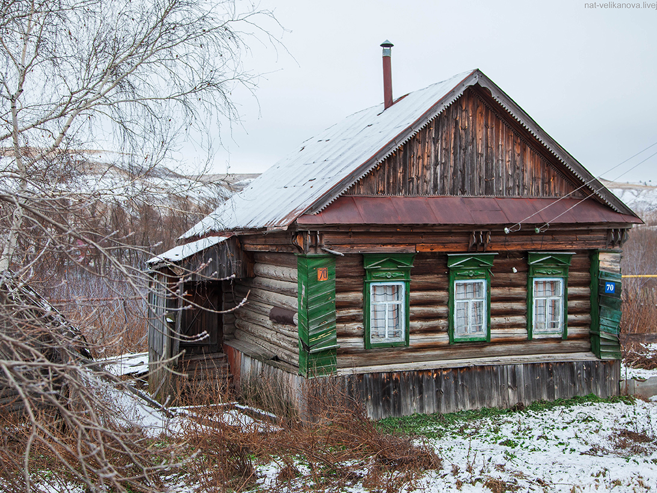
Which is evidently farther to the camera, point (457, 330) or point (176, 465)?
point (457, 330)

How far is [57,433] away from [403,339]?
17.2 feet

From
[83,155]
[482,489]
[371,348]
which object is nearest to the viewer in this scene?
[482,489]

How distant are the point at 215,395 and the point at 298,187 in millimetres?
4741

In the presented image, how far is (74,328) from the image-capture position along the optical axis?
634 cm

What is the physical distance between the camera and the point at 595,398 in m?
10.4

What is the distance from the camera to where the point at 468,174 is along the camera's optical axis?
32.8 ft

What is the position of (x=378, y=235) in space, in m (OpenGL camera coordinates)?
(0.80, 0.18, -9.15)

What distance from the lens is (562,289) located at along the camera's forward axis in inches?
412

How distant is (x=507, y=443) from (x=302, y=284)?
12.4 feet

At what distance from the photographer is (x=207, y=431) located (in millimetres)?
6364

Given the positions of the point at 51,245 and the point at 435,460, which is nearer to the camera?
the point at 51,245

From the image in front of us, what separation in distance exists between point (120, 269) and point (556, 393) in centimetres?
901

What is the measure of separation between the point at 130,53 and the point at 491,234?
6363mm

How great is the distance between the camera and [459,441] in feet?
26.9

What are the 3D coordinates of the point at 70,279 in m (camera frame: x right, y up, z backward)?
(-8.57, -1.08, -19.04)

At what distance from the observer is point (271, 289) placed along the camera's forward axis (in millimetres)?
10333

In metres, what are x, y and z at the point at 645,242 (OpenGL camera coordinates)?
(24.20, 0.28, -43.22)

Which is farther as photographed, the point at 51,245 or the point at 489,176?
the point at 489,176

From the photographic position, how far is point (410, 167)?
9570mm

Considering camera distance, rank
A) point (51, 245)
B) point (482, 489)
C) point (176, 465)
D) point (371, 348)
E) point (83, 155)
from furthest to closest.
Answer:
point (371, 348), point (83, 155), point (482, 489), point (51, 245), point (176, 465)

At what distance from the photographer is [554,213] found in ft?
33.0

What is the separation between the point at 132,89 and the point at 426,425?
6571 millimetres
